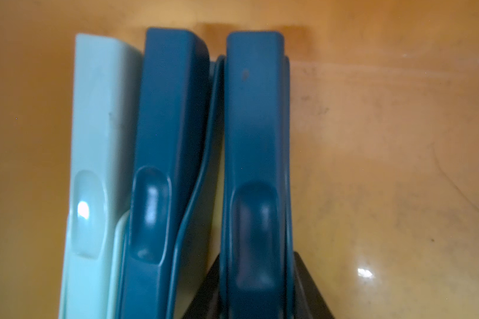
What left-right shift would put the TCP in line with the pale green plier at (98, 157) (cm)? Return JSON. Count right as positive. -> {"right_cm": -7.1}
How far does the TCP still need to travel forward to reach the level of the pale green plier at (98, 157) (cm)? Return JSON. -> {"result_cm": 0.8}
